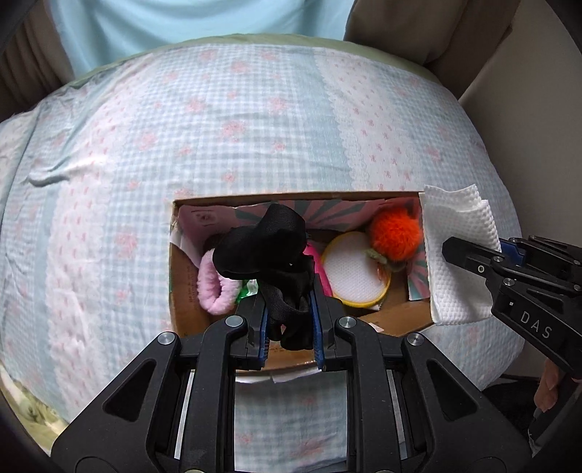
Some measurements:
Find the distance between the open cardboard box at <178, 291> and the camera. Approx. 7.5in.
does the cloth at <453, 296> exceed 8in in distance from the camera No.
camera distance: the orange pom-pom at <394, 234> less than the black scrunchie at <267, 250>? No.
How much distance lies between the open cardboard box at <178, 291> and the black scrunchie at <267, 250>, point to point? Approx. 5.9in.
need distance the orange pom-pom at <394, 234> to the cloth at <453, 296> Approx. 5.5in.
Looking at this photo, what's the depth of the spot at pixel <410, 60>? Approx. 23.7in.
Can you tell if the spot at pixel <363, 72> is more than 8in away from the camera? Yes.
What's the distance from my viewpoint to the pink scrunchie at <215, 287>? Approx. 9.3in.
